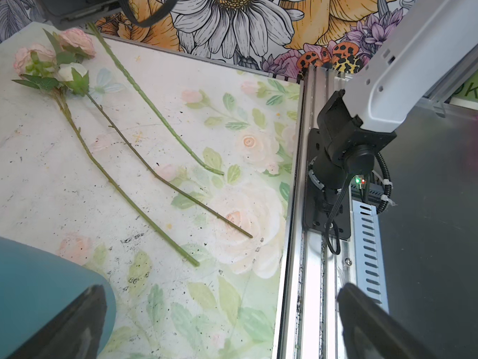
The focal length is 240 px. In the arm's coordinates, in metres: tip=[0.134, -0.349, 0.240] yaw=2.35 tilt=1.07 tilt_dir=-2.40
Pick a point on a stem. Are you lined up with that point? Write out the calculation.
Stem: pixel (166, 123)
Spot straight below the gripper: (209, 327)
Error right in the picture ≈ -0.094 m
Error up in the picture ≈ 0.309 m
Picture right, in the arm's axes = (cos(yaw), sin(yaw)) = (cos(2.35), sin(2.35)) = (-0.703, 0.711)
Picture up, in the arm's axes = (-sin(yaw), cos(yaw)) = (-0.711, -0.703)
Move = error right · picture right + error up · picture up = -0.094 · (-0.703, 0.711) + 0.309 · (-0.711, -0.703) = (-0.154, -0.284) m
Goal = tip + move = (0.134, -0.349) + (-0.154, -0.284) = (-0.020, -0.633) m
Distance to move = √((-0.154)² + (-0.284)²) = 0.323 m
Lined up (within 0.02 m)? 0.323 ≥ 0.02, so no
